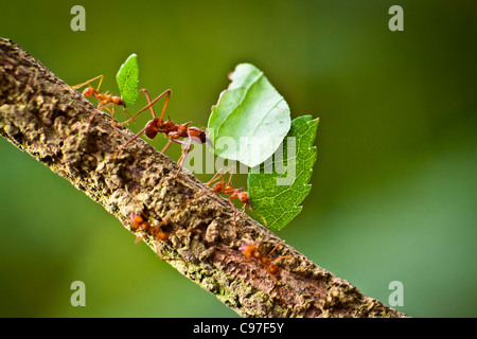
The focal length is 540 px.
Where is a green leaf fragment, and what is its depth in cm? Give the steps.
Position in the image: (284, 177)
Endpoints: (267, 226), (311, 117)
Span in pixels = sqrt((311 - 267)^2 + (226 - 117)^2) = 118 px
True span ≈ 1.5 cm
Depth = focal length * true span / span in pixels = 540 * 1.5 / 118 = 6.9 cm
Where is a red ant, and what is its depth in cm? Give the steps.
Position in the image: (166, 129)
Endpoints: (131, 117), (210, 143)
Span in pixels = sqrt((210 - 131)^2 + (143 - 117)^2) = 83 px
True span ≈ 1.2 cm
Depth = focal length * true span / span in pixels = 540 * 1.2 / 83 = 7.8 cm
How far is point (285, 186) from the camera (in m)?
0.069
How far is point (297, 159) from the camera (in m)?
0.069
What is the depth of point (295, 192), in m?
0.070
